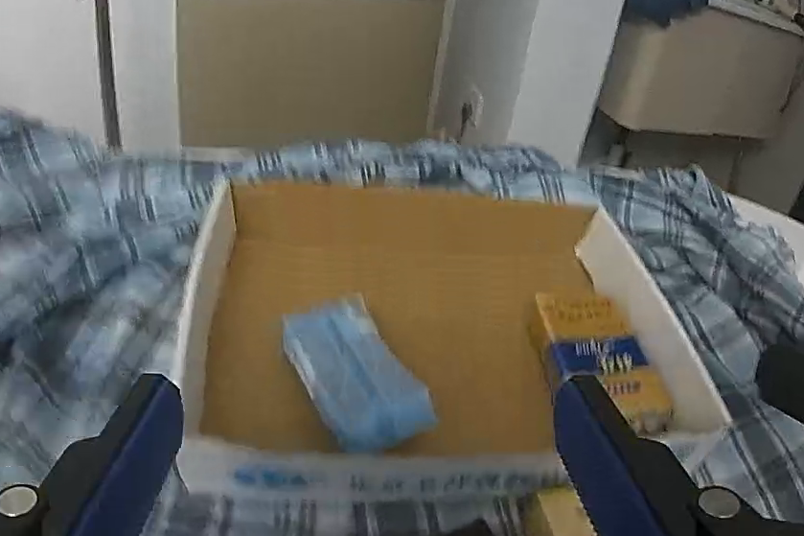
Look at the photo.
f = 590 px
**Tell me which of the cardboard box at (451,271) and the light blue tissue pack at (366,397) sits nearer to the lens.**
The light blue tissue pack

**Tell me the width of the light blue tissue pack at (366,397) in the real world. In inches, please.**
1.6 in

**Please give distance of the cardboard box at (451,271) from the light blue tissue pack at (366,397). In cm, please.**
13.5 cm

